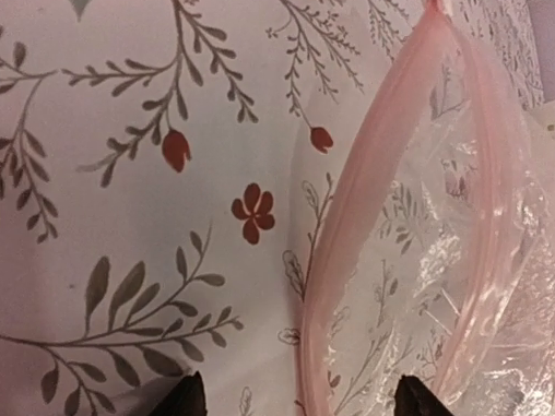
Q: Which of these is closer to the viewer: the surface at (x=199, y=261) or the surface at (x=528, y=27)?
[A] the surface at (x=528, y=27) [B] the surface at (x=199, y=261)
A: [B] the surface at (x=199, y=261)
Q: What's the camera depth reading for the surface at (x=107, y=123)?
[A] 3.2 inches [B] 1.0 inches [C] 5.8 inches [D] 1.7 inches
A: [A] 3.2 inches
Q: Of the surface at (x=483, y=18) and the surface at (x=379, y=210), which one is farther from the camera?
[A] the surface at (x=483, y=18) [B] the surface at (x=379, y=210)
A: [A] the surface at (x=483, y=18)
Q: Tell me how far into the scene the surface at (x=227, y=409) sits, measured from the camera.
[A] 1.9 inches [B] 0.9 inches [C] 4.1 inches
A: [C] 4.1 inches
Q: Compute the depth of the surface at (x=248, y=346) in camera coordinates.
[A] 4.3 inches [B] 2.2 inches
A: [A] 4.3 inches
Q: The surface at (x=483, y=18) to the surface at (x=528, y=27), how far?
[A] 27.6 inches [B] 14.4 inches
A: [B] 14.4 inches
